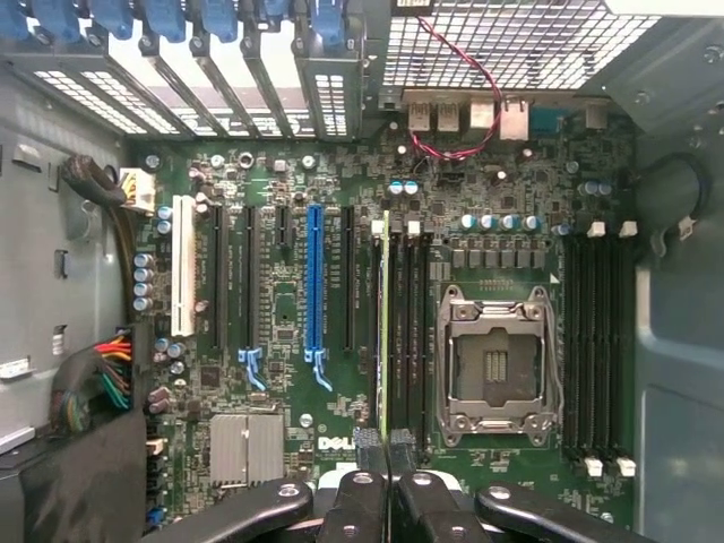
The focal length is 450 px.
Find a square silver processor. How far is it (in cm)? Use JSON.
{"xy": [499, 384], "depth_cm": 28.5}
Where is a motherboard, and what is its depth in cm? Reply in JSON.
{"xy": [330, 291], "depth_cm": 28.7}
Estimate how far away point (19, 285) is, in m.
0.20
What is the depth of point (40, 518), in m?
0.17
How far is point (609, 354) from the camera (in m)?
0.29
